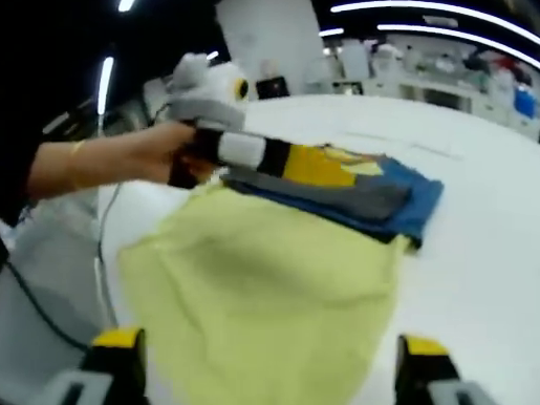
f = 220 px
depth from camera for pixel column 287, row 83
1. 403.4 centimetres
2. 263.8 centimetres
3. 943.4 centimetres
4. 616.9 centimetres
2
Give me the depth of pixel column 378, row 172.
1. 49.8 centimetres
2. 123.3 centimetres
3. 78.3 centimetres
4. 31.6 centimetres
4
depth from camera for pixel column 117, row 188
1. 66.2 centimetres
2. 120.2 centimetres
1
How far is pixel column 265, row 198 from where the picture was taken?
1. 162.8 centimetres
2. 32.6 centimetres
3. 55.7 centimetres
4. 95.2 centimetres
2
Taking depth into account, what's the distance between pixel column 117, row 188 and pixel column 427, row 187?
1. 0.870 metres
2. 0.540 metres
1
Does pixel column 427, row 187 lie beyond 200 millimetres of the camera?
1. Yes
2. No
1
